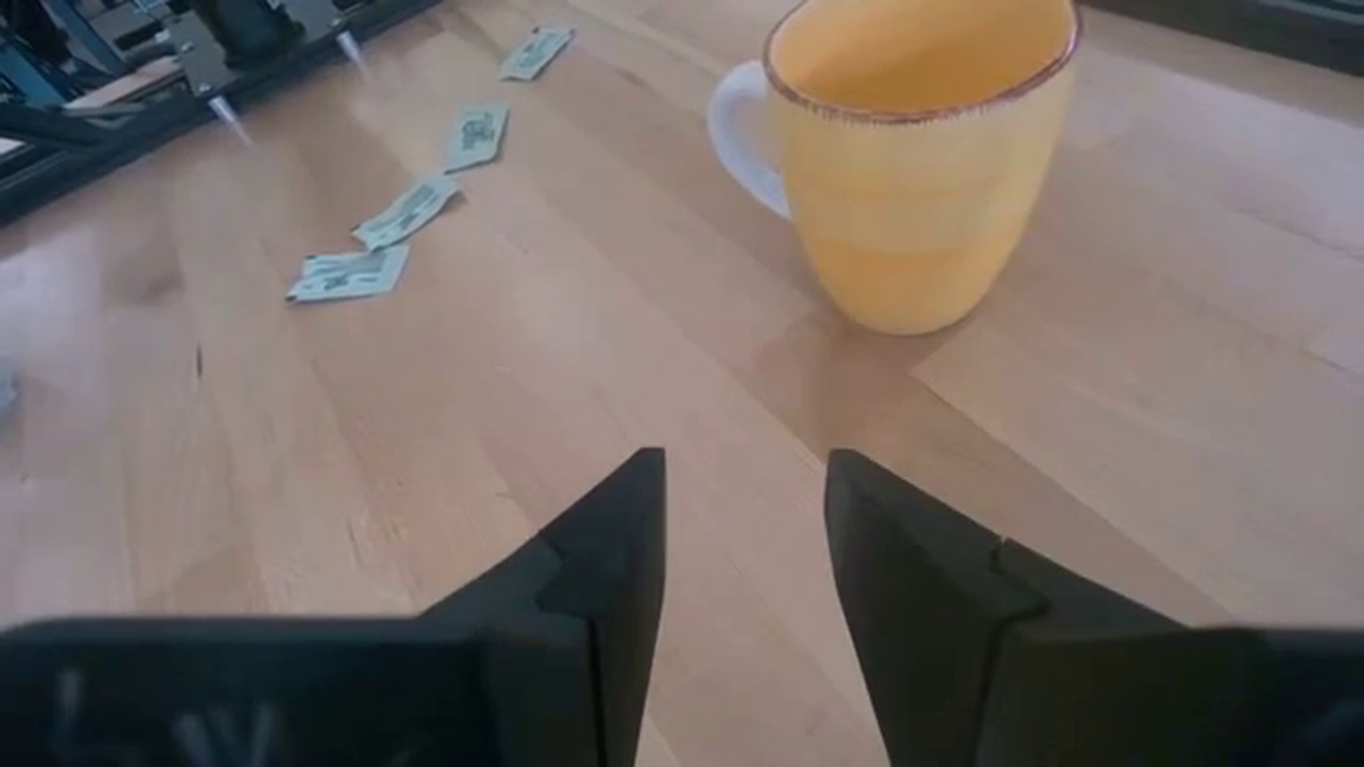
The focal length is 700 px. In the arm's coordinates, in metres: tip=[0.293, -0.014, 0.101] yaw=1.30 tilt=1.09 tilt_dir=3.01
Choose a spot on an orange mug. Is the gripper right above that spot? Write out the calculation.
Orange mug: pixel (919, 148)
Going straight down, the gripper lands at: (824, 707)
Gap right in the image ≈ 0.050 m
Gap up in the image ≈ 0.109 m
Image right, in the arm's axes = (cos(yaw), sin(yaw)) = (cos(1.30), sin(1.30)) = (0.267, 0.964)
Image up, in the arm's axes = (-sin(yaw), cos(yaw)) = (-0.964, 0.267)
Move = gap right × image right + gap up × image up = 0.050 × (0.267, 0.964) + 0.109 × (-0.964, 0.267) = (-0.092, 0.077) m
New position = tip + move = (0.293, -0.014) + (-0.092, 0.077) = (0.201, 0.063) m
Length of the move = √((-0.092)² + 0.077²) = 0.120 m
Lined up (within 0.02 m)? 0.120 ≥ 0.02, so no
